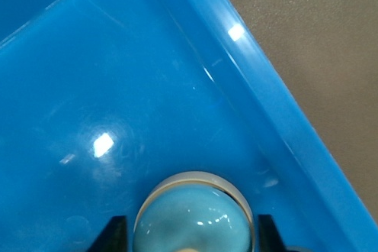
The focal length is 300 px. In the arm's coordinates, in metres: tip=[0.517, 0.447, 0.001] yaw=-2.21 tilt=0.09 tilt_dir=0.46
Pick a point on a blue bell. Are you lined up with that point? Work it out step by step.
Blue bell: pixel (194, 244)
Going straight down, the gripper lands at: (191, 226)
Error right in the image ≈ 0.006 m
Error up in the image ≈ 0.008 m (measured parallel to the ground, though from here the point appears below the landing spot)
Image right, in the arm's axes = (cos(yaw), sin(yaw)) = (cos(-2.21), sin(-2.21)) = (-0.597, -0.803)
Image up, in the arm's axes = (-sin(yaw), cos(yaw)) = (0.803, -0.597)
Move = error right × image right + error up × image up = 0.006 × (-0.597, -0.803) + 0.008 × (0.803, -0.597) = (0.003, -0.010) m
Goal = tip + move = (0.517, 0.447) + (0.003, -0.010) = (0.520, 0.437) m
Distance to move = √(0.003² + (-0.010)²) = 0.010 m
Lined up (within 0.02 m)? 0.010 < 0.02, so yes
